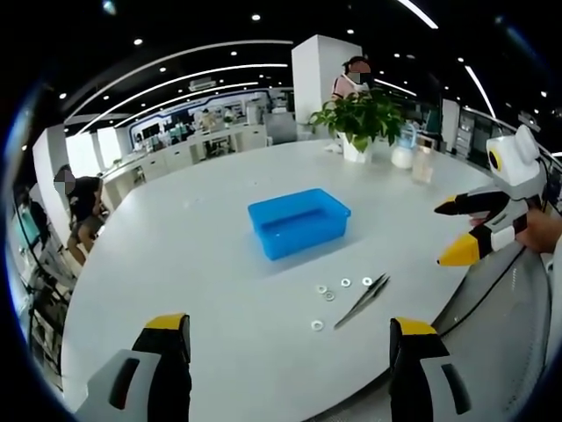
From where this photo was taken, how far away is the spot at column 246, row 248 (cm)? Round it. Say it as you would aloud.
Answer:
Thirty-four centimetres
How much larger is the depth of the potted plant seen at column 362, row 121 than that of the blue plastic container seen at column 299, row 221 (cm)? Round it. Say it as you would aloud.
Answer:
Fourteen centimetres
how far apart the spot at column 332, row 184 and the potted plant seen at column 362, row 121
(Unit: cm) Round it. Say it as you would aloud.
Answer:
Twenty-six centimetres
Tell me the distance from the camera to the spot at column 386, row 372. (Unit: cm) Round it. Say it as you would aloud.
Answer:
Fifteen centimetres
